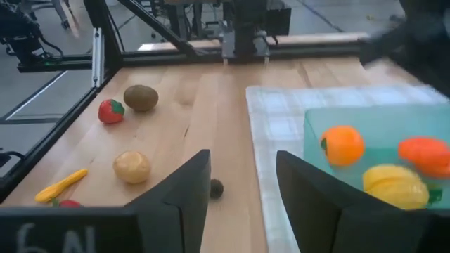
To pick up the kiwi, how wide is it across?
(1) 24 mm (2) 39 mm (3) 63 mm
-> 3
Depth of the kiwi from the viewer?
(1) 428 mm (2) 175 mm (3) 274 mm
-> 1
